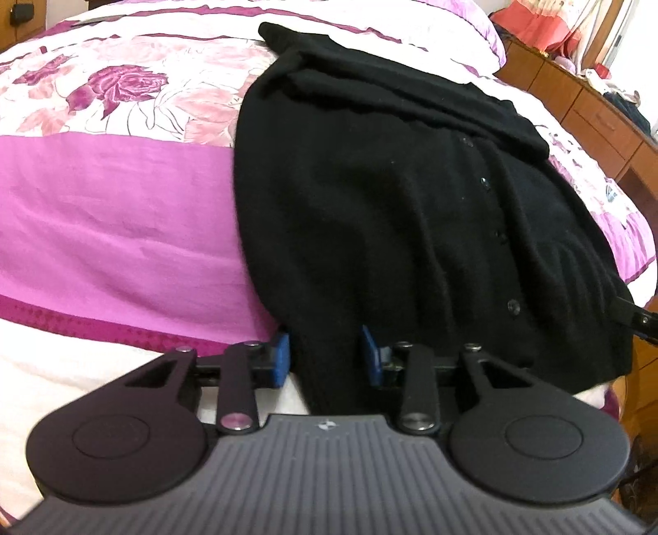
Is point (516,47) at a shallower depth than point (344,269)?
no

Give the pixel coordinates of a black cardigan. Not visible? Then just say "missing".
(411,206)

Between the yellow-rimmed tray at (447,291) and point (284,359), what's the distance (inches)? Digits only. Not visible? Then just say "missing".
missing

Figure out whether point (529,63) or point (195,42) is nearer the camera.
point (195,42)

